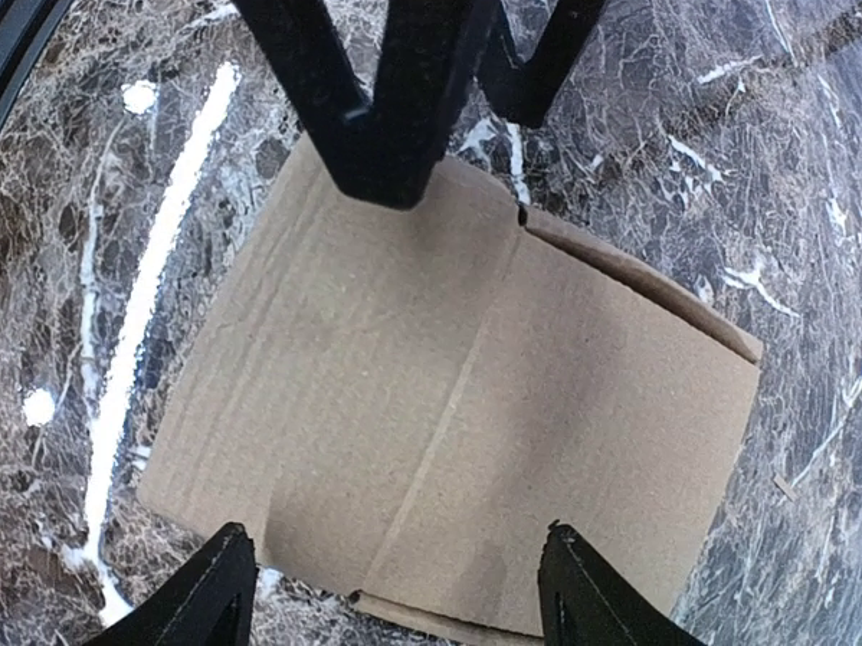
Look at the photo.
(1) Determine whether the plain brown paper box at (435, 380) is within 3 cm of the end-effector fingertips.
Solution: nope
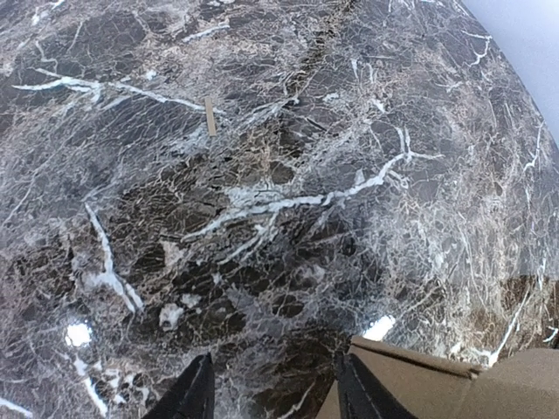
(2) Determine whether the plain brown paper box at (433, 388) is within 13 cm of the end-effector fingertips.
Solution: yep
